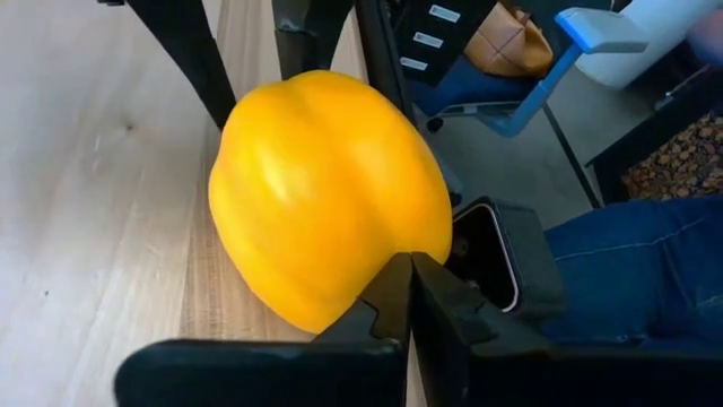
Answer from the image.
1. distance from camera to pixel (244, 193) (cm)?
10.1 cm
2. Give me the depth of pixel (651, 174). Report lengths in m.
1.663 m
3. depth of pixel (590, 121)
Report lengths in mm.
2331 mm
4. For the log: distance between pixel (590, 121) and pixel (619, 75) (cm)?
66.8 cm
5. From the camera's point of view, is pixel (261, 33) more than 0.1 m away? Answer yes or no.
Yes
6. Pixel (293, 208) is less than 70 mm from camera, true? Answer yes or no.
No
